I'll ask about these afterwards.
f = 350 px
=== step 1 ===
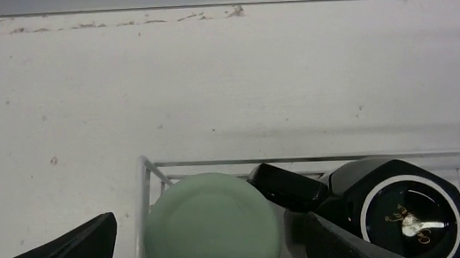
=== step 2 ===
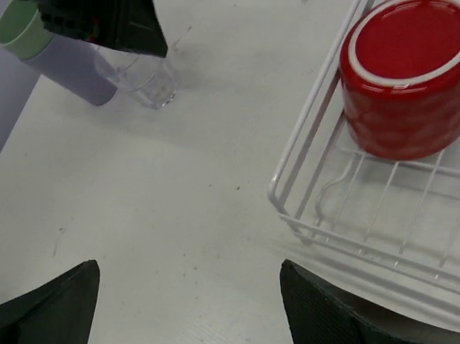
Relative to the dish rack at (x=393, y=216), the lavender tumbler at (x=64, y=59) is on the left in the image.
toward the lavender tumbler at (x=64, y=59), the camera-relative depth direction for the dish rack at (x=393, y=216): farther
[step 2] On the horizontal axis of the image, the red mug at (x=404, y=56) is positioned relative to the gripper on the right.
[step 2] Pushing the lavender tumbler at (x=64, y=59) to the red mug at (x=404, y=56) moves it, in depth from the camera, closer
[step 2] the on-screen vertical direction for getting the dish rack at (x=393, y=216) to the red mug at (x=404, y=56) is up
